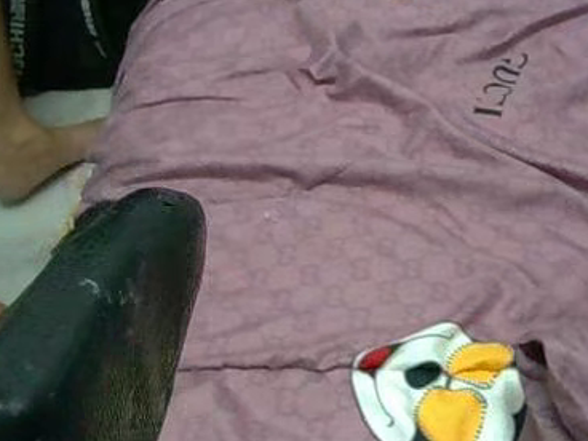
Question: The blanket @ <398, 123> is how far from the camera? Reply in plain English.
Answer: The depth of the blanket @ <398, 123> is 48.6 centimetres.

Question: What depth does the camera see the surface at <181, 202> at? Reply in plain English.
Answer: Measured from the camera, the surface at <181, 202> is 9.7 centimetres away.

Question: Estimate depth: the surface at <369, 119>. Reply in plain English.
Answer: The camera sees the surface at <369, 119> at a depth of 49.4 centimetres.

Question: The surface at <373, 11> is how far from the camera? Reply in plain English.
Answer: Looking through the camera, the surface at <373, 11> is about 58.7 centimetres away.

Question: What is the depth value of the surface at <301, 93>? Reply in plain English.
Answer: The surface at <301, 93> has a depth from the camera of 52.6 centimetres.

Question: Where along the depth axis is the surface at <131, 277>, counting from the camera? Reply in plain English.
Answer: The camera sees the surface at <131, 277> at a depth of 7.3 centimetres.

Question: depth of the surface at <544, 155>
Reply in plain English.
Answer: The z-distance from the camera to the surface at <544, 155> is 45.2 centimetres.

